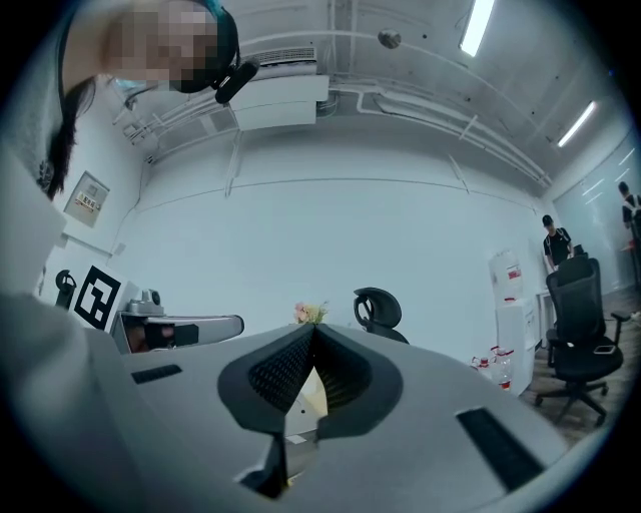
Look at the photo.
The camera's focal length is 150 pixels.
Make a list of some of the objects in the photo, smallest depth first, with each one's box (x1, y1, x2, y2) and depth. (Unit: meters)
1. pink flower bouquet: [294, 302, 328, 324], 0.523 m
2. black office chair: [354, 288, 409, 344], 0.554 m

